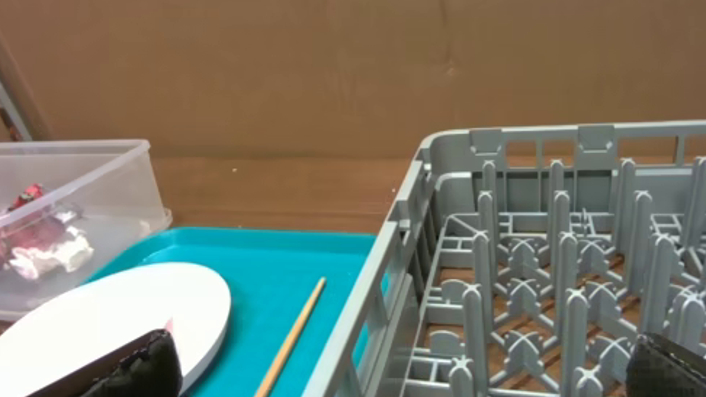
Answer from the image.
Looking at the image, how far left or right of the fingertips is the teal tray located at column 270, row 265?

Left by 12.7cm

Compute the depth of the teal tray in camera coordinates.

Approx. 45.1cm

